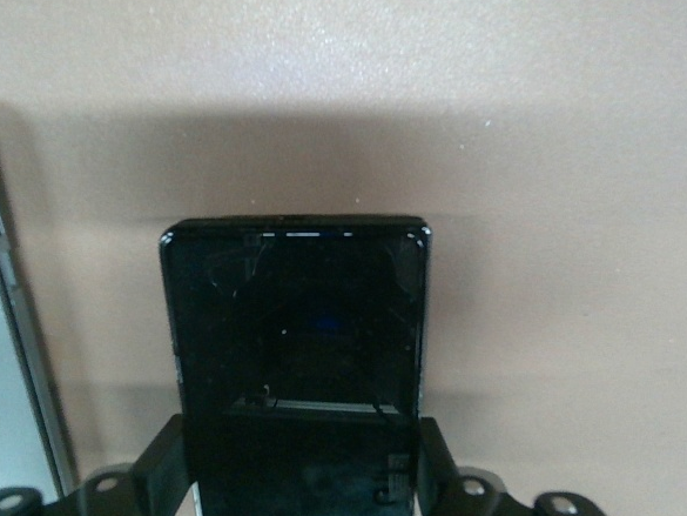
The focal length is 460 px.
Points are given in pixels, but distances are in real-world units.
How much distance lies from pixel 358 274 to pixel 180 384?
0.198ft

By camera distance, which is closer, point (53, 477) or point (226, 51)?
point (226, 51)

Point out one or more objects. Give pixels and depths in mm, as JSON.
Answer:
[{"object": "phone", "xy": [301, 326], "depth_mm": 120}]

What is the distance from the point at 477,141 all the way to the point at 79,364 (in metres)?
0.142

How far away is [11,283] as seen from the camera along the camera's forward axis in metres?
0.133

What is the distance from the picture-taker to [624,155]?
0.127 metres

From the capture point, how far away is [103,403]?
0.494ft

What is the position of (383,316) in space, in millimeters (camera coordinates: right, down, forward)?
(10, 15, 118)

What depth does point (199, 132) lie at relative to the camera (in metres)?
0.124

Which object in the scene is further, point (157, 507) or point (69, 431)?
point (69, 431)

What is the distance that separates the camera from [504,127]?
0.124 m

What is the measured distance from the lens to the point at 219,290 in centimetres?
11.8

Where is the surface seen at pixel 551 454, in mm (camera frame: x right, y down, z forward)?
(73, 69, 159)

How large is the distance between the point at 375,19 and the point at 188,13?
47 millimetres

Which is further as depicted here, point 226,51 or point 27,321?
point 27,321

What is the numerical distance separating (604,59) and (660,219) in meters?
0.049

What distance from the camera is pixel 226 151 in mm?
125

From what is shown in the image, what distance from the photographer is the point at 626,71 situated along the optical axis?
0.393 ft
